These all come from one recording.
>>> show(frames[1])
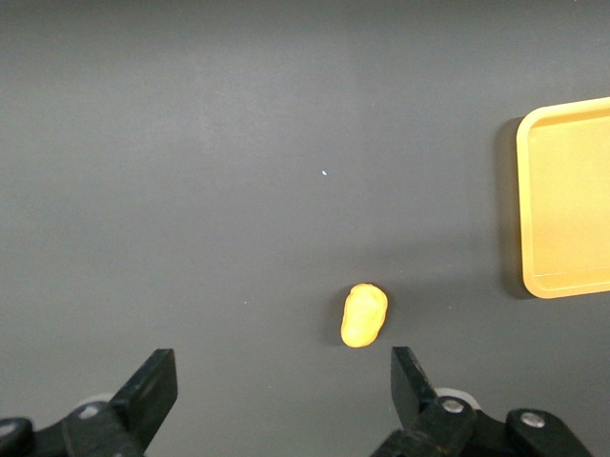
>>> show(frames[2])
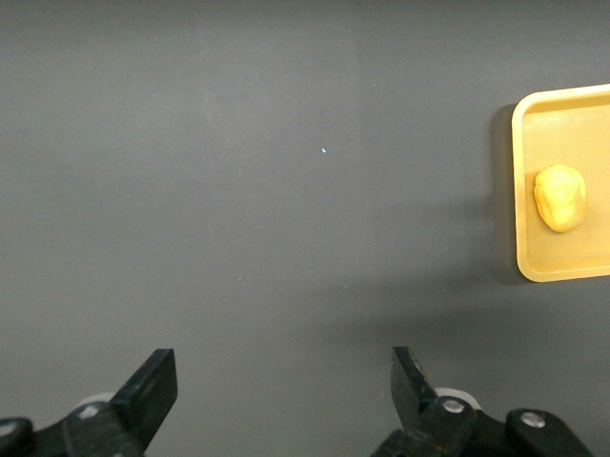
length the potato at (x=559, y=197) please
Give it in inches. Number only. 3.7
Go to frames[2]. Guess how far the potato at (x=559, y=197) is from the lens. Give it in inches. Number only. 19.3
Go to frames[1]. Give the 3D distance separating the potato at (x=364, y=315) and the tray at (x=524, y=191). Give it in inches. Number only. 10.9
